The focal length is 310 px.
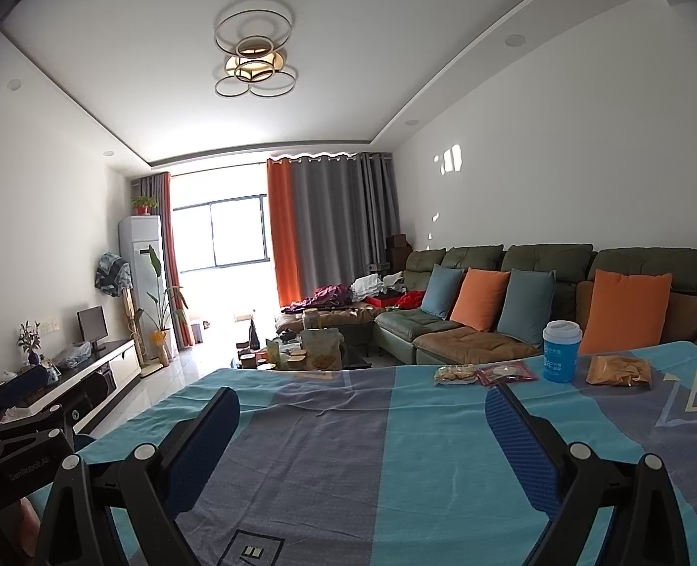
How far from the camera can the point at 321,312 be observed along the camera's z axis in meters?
2.60

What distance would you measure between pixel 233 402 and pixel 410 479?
0.622 feet

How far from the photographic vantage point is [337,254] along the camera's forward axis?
3917 millimetres

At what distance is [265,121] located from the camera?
2750 millimetres

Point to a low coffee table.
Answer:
(354, 363)

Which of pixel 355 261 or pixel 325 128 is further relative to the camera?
pixel 355 261

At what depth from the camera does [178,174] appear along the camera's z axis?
11.540 ft

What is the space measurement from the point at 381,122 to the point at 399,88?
2.607ft

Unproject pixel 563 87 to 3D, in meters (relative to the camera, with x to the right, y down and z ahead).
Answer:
(1.305, -1.265, 1.239)

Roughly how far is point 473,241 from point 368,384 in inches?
95.18

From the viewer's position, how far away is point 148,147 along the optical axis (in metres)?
2.57

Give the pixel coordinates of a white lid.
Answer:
(562,328)

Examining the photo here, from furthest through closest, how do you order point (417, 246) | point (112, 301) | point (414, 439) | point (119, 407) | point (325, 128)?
point (417, 246) > point (325, 128) > point (112, 301) > point (119, 407) > point (414, 439)

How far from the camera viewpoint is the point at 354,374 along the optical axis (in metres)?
0.46

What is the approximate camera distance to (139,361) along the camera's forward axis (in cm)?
257.7

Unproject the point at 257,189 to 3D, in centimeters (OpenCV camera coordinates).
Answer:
(-125.1, -130.0, 392.0)

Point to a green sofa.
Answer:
(546, 259)

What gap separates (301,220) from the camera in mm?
3790

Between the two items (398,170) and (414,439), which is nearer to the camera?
(414,439)

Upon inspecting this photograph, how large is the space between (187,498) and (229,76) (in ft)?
8.09
